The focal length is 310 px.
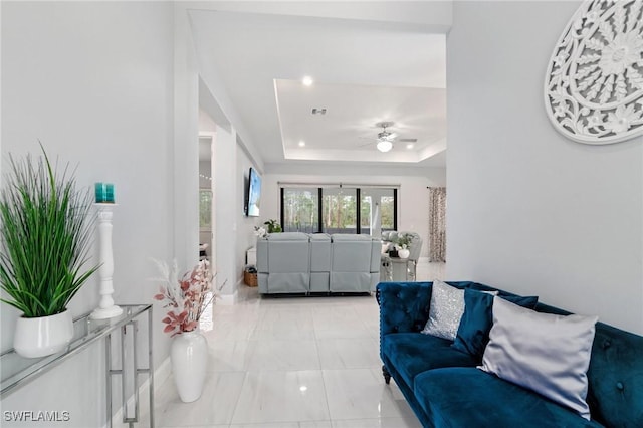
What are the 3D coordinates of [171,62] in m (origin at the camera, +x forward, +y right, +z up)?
(2.36, -1.15, 1.16)

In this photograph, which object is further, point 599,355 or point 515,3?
point 515,3

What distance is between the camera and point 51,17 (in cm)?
125

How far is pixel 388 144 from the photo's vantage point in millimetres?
5703

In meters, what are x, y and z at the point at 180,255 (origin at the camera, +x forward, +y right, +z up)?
(2.45, -1.12, -0.33)

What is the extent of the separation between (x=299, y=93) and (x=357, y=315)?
119 inches

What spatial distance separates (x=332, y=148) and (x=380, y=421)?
640cm

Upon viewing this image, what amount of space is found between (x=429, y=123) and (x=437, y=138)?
3.81ft

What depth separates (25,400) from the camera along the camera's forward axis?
1.12 m

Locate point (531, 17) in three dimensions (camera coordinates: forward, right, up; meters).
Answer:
(1.76, 1.20, 1.12)

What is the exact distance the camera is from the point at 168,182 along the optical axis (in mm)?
2320

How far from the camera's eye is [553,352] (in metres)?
1.25

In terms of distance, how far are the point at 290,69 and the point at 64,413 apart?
123 inches

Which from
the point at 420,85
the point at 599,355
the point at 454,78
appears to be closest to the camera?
the point at 599,355

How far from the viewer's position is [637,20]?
1250 millimetres

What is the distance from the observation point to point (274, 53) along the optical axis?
296 cm

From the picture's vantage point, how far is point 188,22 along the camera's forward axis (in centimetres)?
246

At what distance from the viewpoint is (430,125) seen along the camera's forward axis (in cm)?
561

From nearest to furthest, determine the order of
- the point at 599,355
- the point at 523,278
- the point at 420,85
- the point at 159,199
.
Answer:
the point at 599,355, the point at 523,278, the point at 159,199, the point at 420,85

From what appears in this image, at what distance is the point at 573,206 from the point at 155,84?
8.48ft

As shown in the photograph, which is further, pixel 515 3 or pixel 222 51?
pixel 222 51

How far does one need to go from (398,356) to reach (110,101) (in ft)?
6.91
